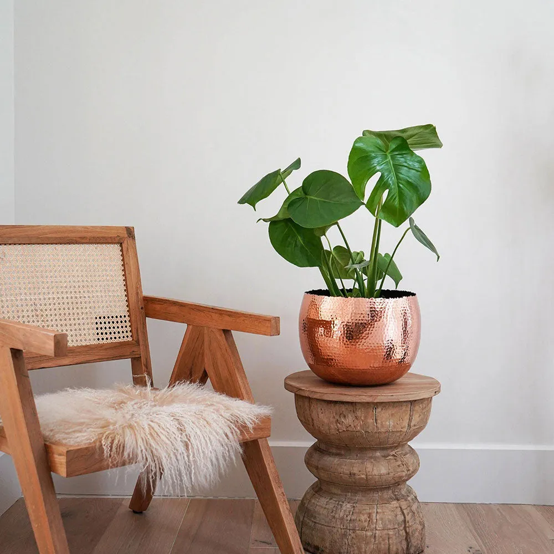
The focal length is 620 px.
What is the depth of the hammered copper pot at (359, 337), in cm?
147.9
